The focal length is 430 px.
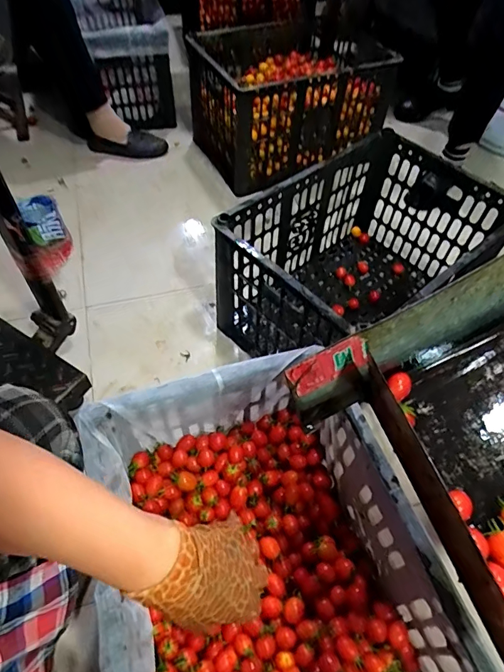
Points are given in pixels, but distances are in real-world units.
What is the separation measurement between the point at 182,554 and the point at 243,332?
65.3 cm

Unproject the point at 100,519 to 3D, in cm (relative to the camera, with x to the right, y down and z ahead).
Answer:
(-10.3, 12.4, 29.1)

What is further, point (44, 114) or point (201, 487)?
point (44, 114)

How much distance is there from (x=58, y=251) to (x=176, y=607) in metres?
0.61

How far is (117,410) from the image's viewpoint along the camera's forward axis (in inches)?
21.25

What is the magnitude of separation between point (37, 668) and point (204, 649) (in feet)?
0.64

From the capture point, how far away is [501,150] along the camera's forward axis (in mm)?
1363

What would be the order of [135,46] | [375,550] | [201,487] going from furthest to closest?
1. [135,46]
2. [201,487]
3. [375,550]

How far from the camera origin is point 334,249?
42.44 inches

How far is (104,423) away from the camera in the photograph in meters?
0.53

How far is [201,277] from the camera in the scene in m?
1.07

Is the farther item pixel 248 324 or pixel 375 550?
pixel 248 324

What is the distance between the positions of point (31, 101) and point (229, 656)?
150.9cm

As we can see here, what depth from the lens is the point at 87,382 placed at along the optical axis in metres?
0.80

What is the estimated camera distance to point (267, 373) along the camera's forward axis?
0.58m

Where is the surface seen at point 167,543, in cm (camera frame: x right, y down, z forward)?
(-5.8, 14.2, 29.3)

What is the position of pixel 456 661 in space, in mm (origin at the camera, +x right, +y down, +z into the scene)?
(203, 324, 424)

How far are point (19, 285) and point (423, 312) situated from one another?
1.00 m

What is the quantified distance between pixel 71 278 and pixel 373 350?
90.6cm

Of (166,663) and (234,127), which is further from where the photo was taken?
(234,127)

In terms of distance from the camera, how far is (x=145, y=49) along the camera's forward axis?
1.17 metres

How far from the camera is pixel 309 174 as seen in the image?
0.83m

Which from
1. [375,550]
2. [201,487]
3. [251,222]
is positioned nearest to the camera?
[375,550]
